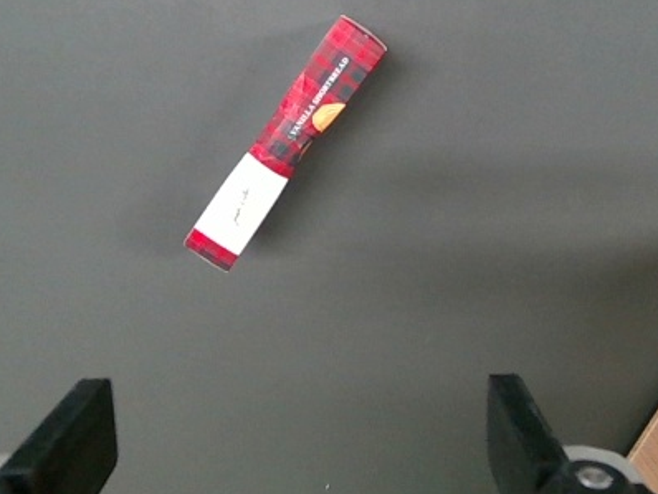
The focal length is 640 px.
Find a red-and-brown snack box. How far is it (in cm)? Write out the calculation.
Pixel: (285, 142)
Edges: (205, 259), (366, 28)
Span in the image = √((366 - 205)² + (259 - 28)²) = 282 px
Physical span ≈ 21.7 cm
Depth = focal length × physical span / span in the image = 640 × 21.7 / 282 = 49.2 cm
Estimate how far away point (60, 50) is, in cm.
53.5
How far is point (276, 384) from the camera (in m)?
0.614
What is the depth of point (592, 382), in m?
0.626
